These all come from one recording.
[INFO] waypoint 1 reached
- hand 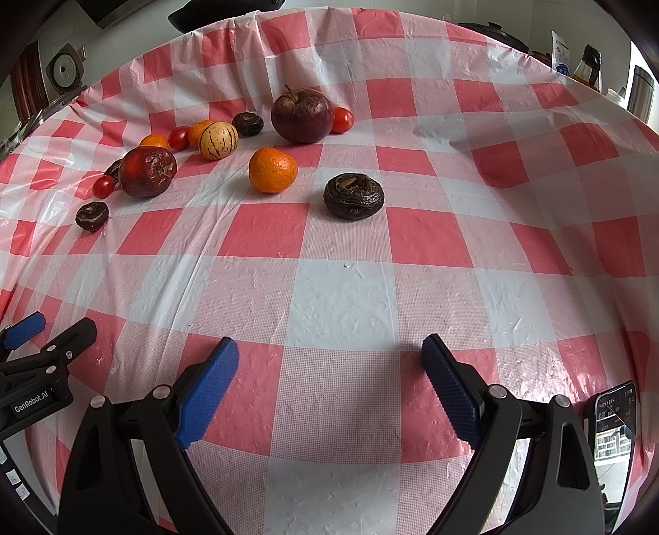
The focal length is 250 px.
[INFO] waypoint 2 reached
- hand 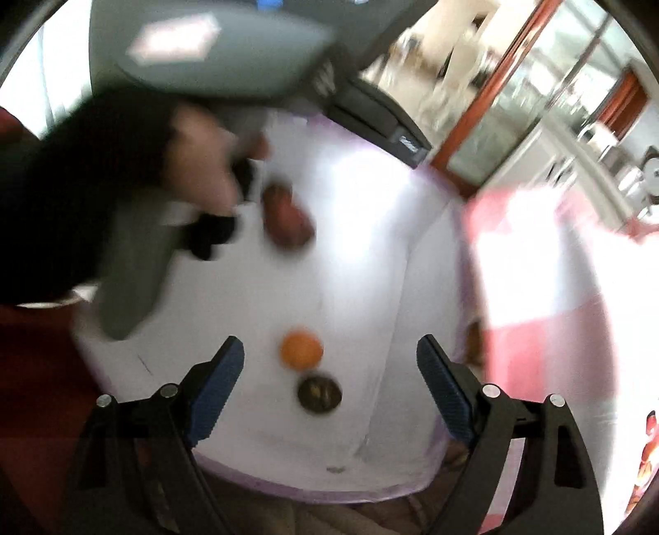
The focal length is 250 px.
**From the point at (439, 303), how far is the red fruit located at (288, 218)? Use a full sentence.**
In the real scene, the point at (439, 303) and the red fruit located at (288, 218) are separated by 18.7 cm, point to point.

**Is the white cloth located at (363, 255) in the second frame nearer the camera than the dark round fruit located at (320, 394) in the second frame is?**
No

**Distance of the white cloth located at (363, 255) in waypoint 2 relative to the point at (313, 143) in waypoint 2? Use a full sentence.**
As the crow flies, the point at (313, 143) in waypoint 2 to the white cloth located at (363, 255) in waypoint 2 is 16.5 cm.

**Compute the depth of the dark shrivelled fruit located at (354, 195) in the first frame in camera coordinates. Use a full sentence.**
The image puts the dark shrivelled fruit located at (354, 195) in the first frame at a depth of 16.2 cm.

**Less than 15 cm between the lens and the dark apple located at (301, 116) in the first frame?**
No

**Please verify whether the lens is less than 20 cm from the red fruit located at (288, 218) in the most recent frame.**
No

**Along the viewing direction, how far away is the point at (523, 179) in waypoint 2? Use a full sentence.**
The point at (523, 179) in waypoint 2 is at a depth of 90.0 cm.

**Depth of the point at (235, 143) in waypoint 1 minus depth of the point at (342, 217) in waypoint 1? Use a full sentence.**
Compared with the point at (342, 217) in waypoint 1, the point at (235, 143) in waypoint 1 is farther from the lens by 6.5 cm.

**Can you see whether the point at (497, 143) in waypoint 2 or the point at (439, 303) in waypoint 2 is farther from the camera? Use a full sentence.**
Ranking the point at (497, 143) in waypoint 2 and the point at (439, 303) in waypoint 2 by depth, the farther comes out as the point at (497, 143) in waypoint 2.

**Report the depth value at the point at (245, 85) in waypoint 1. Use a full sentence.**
The scene depth at the point at (245, 85) in waypoint 1 is 25.3 cm.

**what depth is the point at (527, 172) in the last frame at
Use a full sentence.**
By my estimate, the point at (527, 172) in the last frame is 86.9 cm from the camera.

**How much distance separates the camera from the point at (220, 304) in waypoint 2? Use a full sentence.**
The range from the camera to the point at (220, 304) in waypoint 2 is 26.3 cm.

